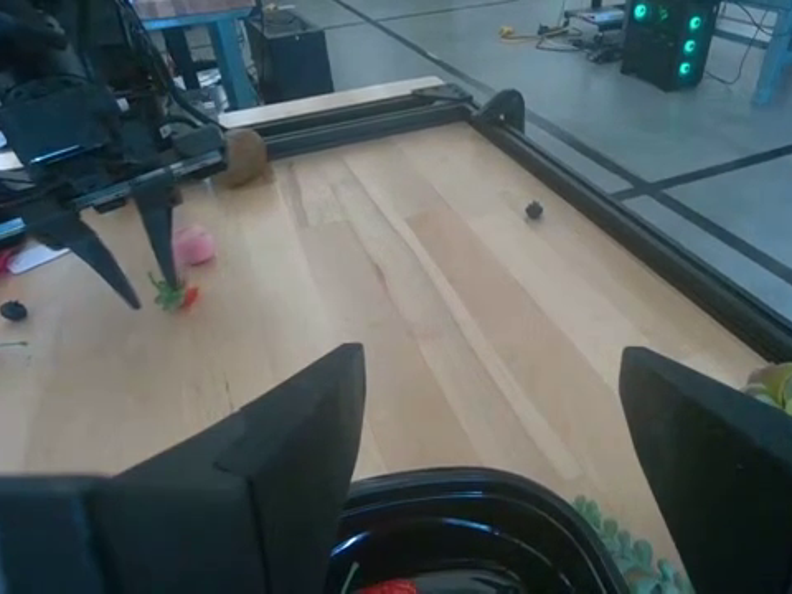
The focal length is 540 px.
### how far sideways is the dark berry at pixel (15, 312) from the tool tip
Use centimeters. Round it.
I need to move sideways to line up with the dark berry at pixel (15, 312), and the move is 33 centimeters left.

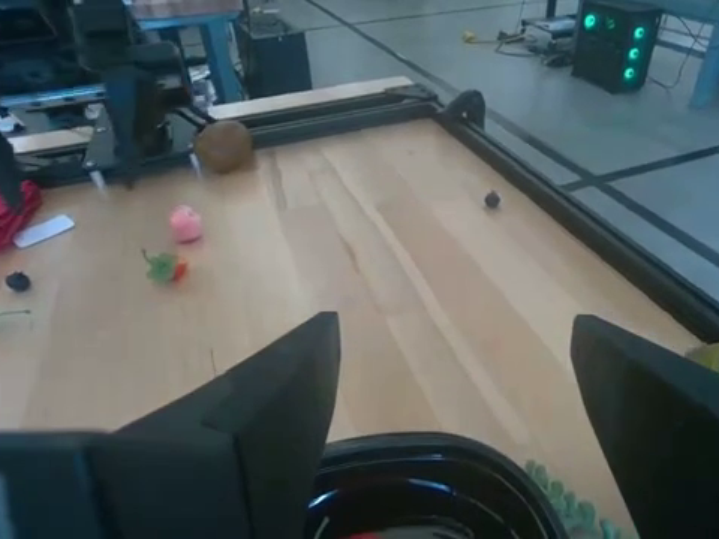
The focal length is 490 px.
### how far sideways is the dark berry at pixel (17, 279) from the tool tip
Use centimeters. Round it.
I need to move sideways to line up with the dark berry at pixel (17, 279), and the move is 34 centimeters left.

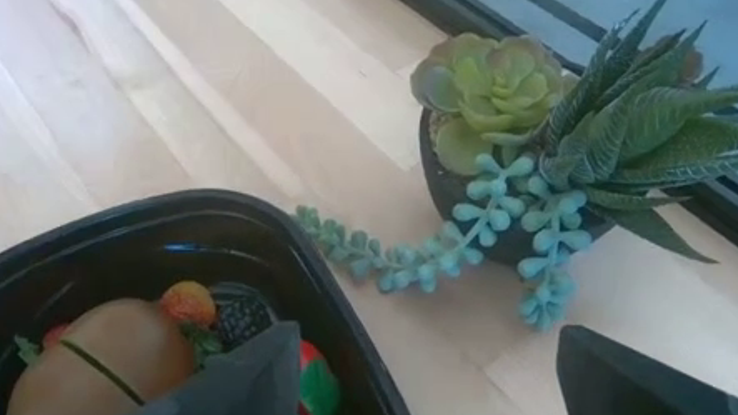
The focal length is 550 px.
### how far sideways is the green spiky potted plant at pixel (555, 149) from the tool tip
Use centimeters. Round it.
I need to move sideways to line up with the green spiky potted plant at pixel (555, 149), and the move is 5 centimeters right.

